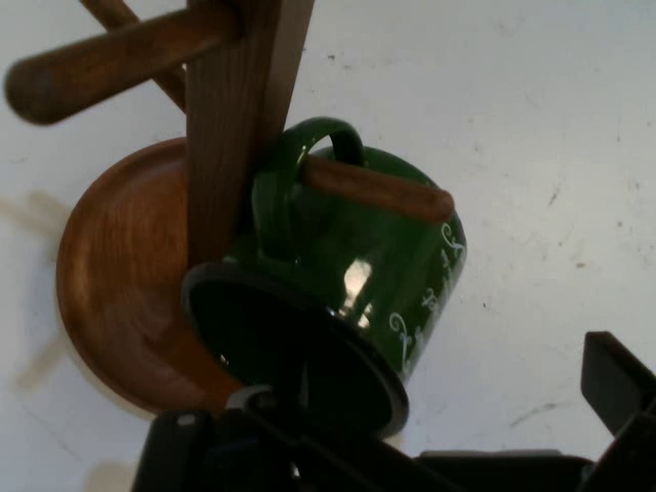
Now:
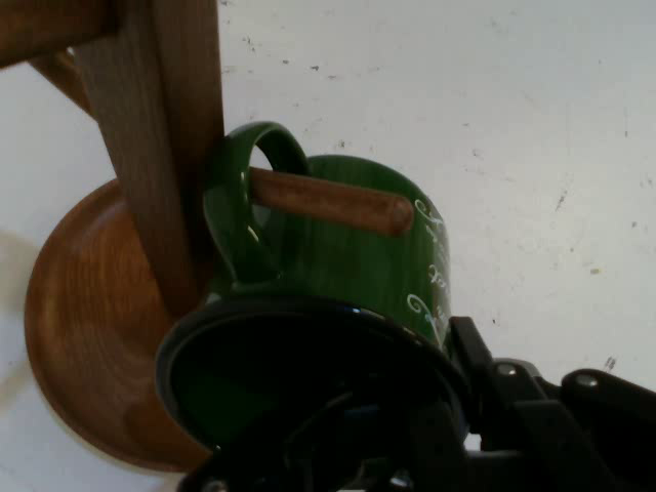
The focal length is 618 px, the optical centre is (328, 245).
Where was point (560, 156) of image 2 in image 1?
[555, 156]
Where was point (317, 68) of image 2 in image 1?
[333, 57]
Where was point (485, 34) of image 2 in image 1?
[493, 35]
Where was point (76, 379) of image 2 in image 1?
[102, 332]
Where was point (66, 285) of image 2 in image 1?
[95, 245]
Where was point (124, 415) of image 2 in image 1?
[145, 367]
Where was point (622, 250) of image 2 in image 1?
[606, 247]
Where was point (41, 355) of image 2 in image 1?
[71, 307]
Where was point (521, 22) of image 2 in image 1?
[528, 26]
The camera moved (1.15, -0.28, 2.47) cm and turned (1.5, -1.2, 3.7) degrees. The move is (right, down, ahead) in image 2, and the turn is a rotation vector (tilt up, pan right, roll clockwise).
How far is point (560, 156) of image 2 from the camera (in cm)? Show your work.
In image 1: (555, 156)
Lens distortion: small
Without the rotation = (555, 156) rotated by (-1.5, 1.2, -3.7) degrees = (563, 157)
Disparity in x = 563 - 560 = 3 px, too small to triangulate
Depth ≈ 37.6 cm
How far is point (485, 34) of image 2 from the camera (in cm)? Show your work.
In image 1: (493, 35)
Lens distortion: small
Without the rotation = (493, 35) rotated by (-1.5, 1.2, -3.7) degrees = (492, 41)
Disparity in x = 492 - 485 = 7 px, too small to triangulate
Depth ≈ 41.1 cm
